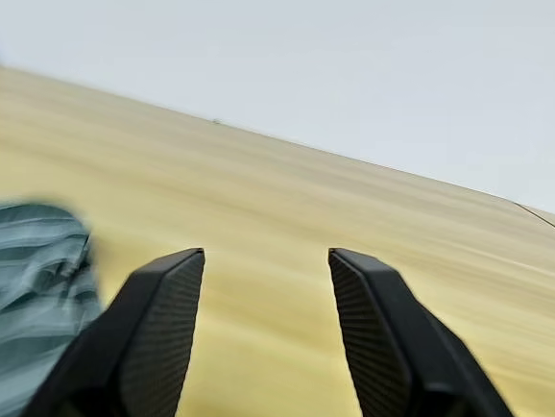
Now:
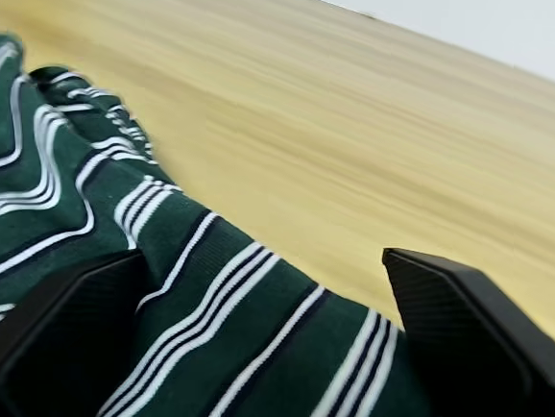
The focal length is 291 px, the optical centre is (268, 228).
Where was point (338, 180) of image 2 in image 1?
[195, 172]
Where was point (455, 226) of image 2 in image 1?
[248, 189]
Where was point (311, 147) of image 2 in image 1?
[183, 161]
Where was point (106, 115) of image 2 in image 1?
moved
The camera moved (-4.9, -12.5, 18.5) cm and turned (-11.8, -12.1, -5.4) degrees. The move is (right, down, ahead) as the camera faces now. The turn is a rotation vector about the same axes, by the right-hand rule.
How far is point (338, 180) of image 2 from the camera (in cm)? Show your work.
Match in image 1: (195, 172)
Lens distortion: small
With the camera's turn undone = (195, 172) rotated by (11.8, 12.1, 5.4) degrees = (264, 105)
Disparity in y = 105 - 180 = -75 px
Pixels from centre = 105 - 228 = -123 px
Depth = (focal length * move down - pixels from centre * move ahead) / disparity = (291 * (-12.5) - (-123) * 18.5) / (-75) = (-3637.5 - (-2275.5)) / (-75) = -1362 / (-75) = 18.2 cm
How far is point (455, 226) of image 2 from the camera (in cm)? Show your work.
Match in image 1: (248, 189)
Lens distortion: small
With the camera's turn undone = (248, 189) rotated by (11.8, 12.1, 5.4) degrees = (317, 126)
Disparity in x = 317 - 455 = -138 px
Pixels from centre = 317 - 268 = 49 px
Depth = (focal length * move right - pixels from centre * move ahead) / disparity = (291 * (-4.9) - 49 * 18.5) / (-138) = (-1425.9 - 906.5) / (-138) = -2332.4 / (-138) = 16.9 cm
